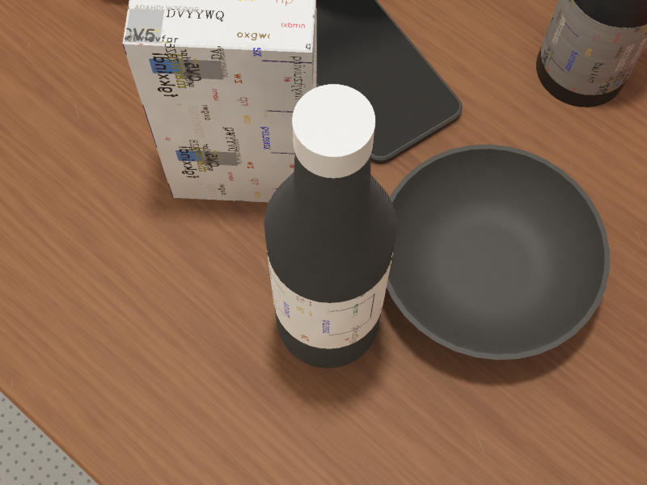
The bowl seen at column 496, row 252 appears at a camera distance of 0.571 m.
The bottle seen at column 330, row 232 has a depth from the camera of 0.394 m.
Seen from the camera, the box seen at column 222, row 90 lies at a depth of 0.468 m.
Along the camera's viewing axis, the surface at column 379, row 250 is 0.417 m out.
The front-to-back separation from the surface at column 367, row 187 back to the surface at column 558, row 267 is 0.179 m.
In camera coordinates, the surface at column 382, row 32 has a depth of 0.625 m.
The estimated depth of the surface at column 286, row 336 from the camera is 0.526 m.
The straight-line distance between the bowl seen at column 496, row 252 and the box seen at column 222, row 90 is 0.201 m.
